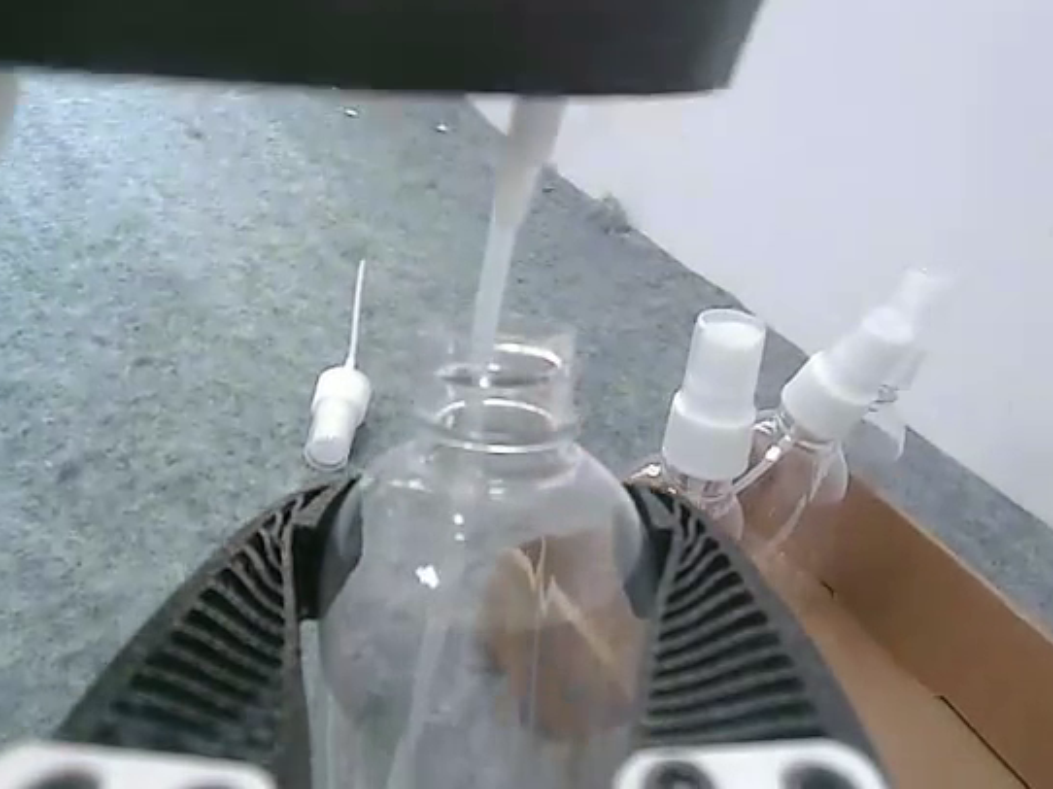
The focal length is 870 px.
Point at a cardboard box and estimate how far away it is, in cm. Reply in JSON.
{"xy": [968, 700], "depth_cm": 32.3}
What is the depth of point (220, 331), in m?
0.404
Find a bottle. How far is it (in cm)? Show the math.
Pixel: (488, 570)
Edge pixels: (324, 558), (652, 566)
Span in the image = sqrt((652 - 324)**2 + (566 - 558)**2) = 328 px
True span ~ 4.2 cm
Depth = focal length * true span / span in the image = 870 * 4.2 / 328 = 11.1 cm
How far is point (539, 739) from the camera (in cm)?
10.4
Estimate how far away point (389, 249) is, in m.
0.503
